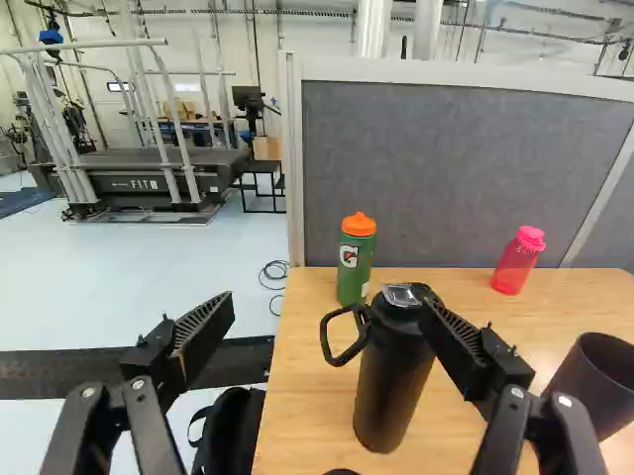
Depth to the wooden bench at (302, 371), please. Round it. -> around 0.40 meters
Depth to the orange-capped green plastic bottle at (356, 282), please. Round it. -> around 0.50 meters
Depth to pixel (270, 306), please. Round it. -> around 1.48 meters
